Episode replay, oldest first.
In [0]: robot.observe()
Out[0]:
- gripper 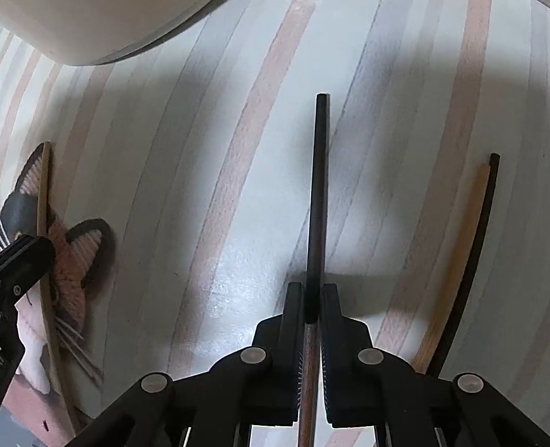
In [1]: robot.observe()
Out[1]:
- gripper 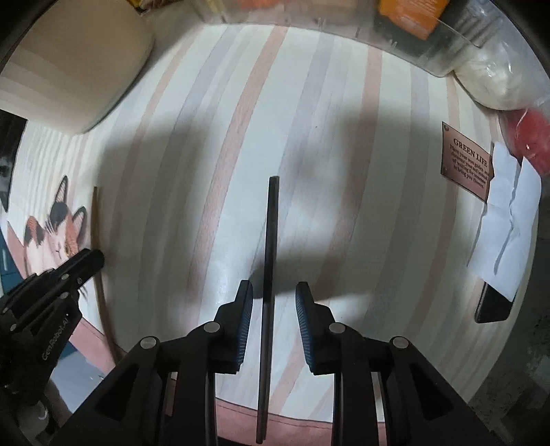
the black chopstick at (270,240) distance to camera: 10.3 cm.
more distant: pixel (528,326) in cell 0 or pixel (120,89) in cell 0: Pixel (120,89) in cell 0.
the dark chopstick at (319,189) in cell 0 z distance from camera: 12.1 cm.
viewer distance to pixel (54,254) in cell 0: 14.5 cm.
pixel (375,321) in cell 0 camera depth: 11.8 cm.
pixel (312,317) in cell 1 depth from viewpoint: 7.9 cm.
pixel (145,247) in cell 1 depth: 11.3 cm.
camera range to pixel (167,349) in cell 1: 6.0 cm.
